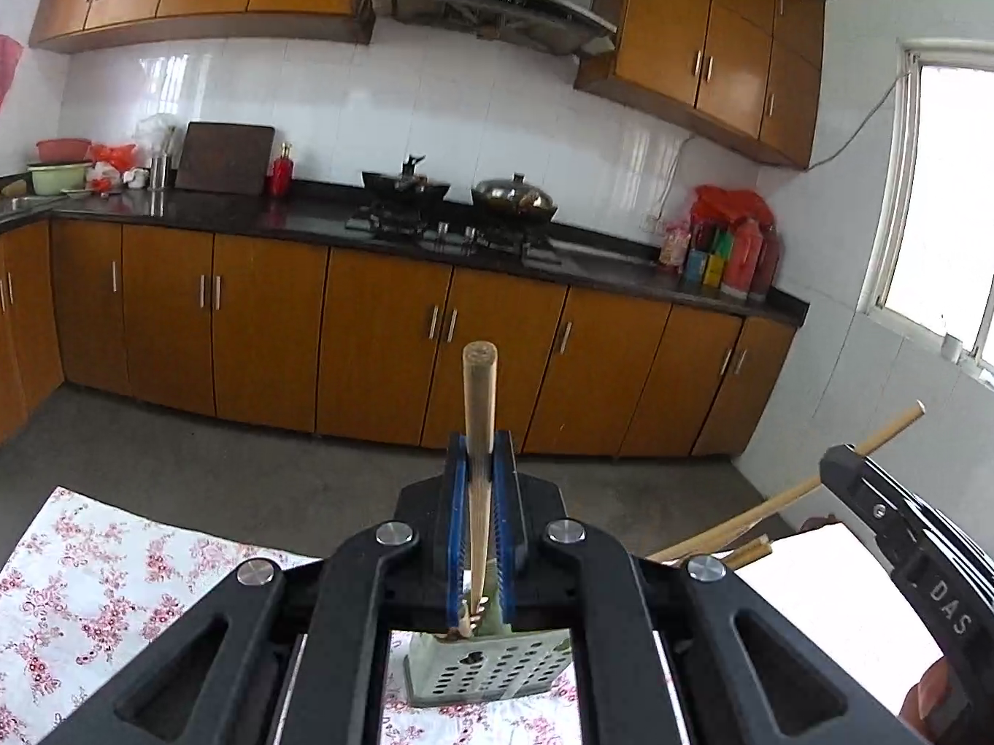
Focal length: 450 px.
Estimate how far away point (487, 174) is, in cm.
174.9
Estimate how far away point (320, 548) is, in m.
1.071
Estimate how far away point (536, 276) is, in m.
1.358
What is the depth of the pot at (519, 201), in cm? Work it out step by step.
Physical size ≈ 27.1 cm
Edges: (472, 195), (551, 199)
Apparent size = √((551 − 472)² + (199 − 195)²) = 79 px
Depth = focal length × physical size / apparent size = 450 × 27.1 / 79 = 154.4 cm
